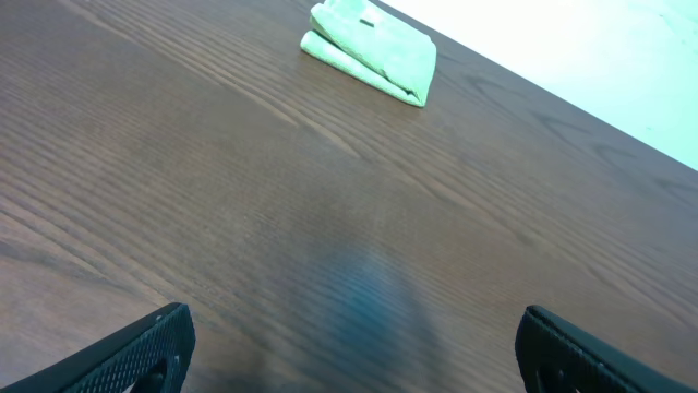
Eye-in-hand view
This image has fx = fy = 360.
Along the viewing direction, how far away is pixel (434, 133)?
15.0 in
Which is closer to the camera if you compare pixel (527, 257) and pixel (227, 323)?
pixel (227, 323)
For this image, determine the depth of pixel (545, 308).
11.2 in
